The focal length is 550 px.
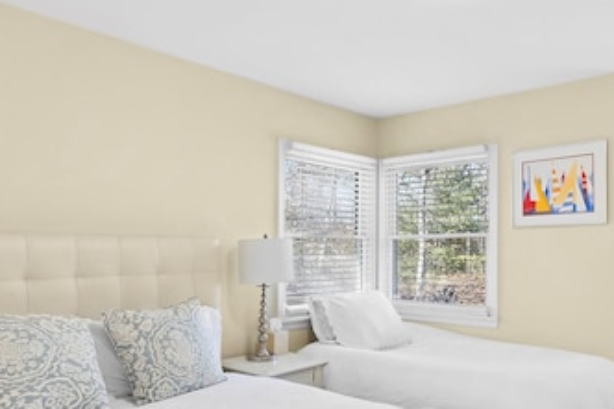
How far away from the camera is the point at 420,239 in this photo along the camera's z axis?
4.30 metres

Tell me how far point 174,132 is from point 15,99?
2.67 ft

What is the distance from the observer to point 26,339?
6.97 ft

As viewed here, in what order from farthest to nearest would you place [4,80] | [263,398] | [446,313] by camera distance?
[446,313]
[4,80]
[263,398]

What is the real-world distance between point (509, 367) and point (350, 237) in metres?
1.80

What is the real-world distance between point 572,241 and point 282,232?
1.93 metres

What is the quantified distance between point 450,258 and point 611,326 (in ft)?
4.20

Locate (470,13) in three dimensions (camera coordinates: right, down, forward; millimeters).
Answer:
(778, -887, 2618)

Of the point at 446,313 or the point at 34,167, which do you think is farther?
the point at 446,313

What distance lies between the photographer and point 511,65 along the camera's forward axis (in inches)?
129

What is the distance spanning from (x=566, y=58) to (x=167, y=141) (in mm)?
2323

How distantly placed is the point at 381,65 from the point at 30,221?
2.05 metres

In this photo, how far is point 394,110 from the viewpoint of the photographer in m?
4.39

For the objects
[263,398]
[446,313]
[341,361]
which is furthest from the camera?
[446,313]

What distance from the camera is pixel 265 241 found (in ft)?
10.9

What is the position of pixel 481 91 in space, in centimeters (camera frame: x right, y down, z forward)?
(123, -78, 381)

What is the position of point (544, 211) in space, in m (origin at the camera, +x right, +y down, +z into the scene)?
(1.60, 0.05, 3.56)

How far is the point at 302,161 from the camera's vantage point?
4050 mm

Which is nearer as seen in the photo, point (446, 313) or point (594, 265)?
point (594, 265)

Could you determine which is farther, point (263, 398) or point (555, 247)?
point (555, 247)

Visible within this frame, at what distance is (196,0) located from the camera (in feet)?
8.67

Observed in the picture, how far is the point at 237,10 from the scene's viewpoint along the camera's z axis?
2.71 metres

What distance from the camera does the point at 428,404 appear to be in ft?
9.04
